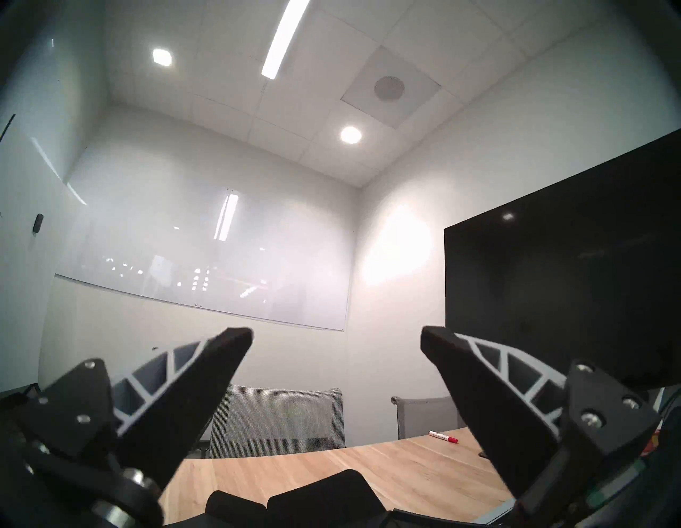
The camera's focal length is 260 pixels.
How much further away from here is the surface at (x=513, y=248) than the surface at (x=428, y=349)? 1.2 m
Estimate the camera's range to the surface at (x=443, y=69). 1.7 m
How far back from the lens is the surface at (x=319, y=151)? 2.8 m
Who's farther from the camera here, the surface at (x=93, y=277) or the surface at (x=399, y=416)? the surface at (x=93, y=277)
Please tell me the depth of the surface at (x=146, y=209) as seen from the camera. 2.1 m
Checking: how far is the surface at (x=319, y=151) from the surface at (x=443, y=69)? 1.5 m
